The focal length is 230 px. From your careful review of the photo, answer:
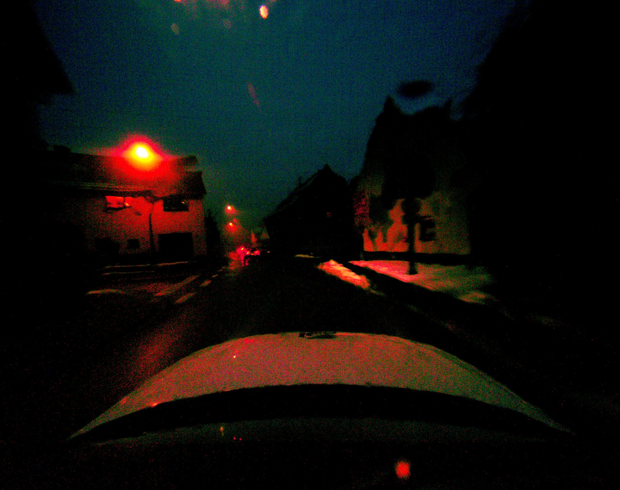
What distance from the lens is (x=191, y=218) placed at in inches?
798

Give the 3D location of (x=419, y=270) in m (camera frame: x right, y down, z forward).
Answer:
(4.22, 1.08, 9.33)

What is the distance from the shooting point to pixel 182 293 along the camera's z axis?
7.97 meters

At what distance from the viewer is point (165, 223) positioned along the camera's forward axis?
19338 millimetres

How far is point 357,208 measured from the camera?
1607 cm

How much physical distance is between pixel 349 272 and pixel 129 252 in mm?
17724

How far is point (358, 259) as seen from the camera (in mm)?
16902

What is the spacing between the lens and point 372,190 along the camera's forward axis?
53.8 ft

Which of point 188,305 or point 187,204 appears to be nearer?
point 188,305

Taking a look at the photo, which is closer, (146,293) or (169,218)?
(146,293)

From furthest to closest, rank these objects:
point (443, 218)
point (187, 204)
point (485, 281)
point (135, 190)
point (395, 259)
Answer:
point (187, 204) > point (135, 190) > point (395, 259) > point (443, 218) > point (485, 281)

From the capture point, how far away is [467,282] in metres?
7.21

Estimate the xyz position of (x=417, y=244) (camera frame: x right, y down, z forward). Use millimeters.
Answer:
(5865, 33, 13185)

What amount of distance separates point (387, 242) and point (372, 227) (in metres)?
1.87

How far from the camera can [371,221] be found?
16.7 m

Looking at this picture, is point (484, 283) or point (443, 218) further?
point (443, 218)

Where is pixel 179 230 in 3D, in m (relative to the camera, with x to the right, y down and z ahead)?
(-11.51, -1.09, 19.85)

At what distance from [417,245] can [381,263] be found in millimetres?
2801

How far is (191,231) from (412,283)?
62.1ft

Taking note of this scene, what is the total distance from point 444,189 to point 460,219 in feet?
5.55

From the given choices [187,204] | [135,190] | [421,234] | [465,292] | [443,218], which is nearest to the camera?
[465,292]

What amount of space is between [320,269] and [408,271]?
19.3 feet

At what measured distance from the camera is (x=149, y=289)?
8866 mm
